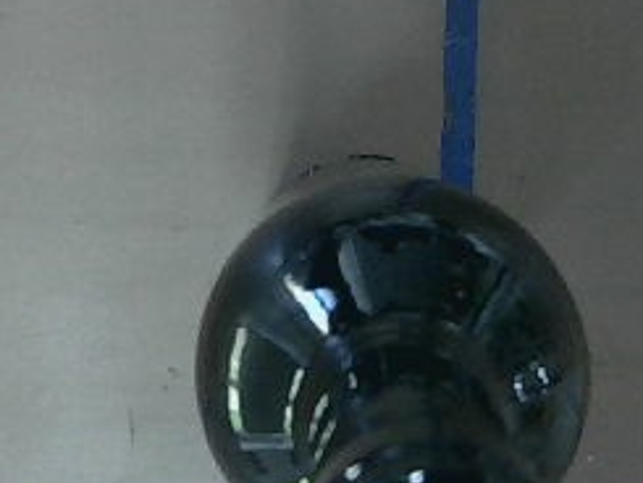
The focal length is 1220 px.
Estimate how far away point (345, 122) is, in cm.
36.9
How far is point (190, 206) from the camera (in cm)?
37.1
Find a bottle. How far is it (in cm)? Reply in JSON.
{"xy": [392, 353], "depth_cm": 17.6}
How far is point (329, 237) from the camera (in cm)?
21.1
